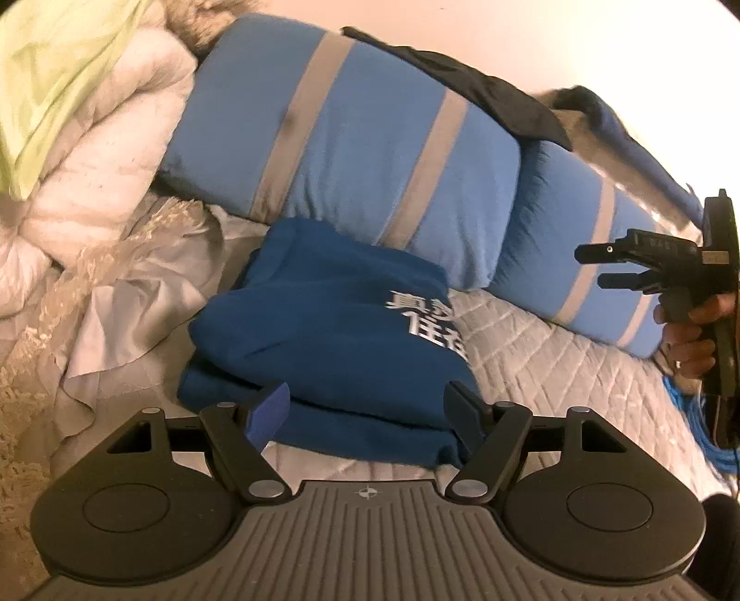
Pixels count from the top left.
- sensor-to-crumpled pale sheet @ x=115, y=313 distance: 23.0 centimeters.
- closer to viewer pixel x=346, y=487 vs pixel x=299, y=148: Pixel x=346, y=487.
- depth of pixel x=543, y=325: 57.1 centimeters.
- viewer distance to pixel x=640, y=422: 44.4 centimeters.
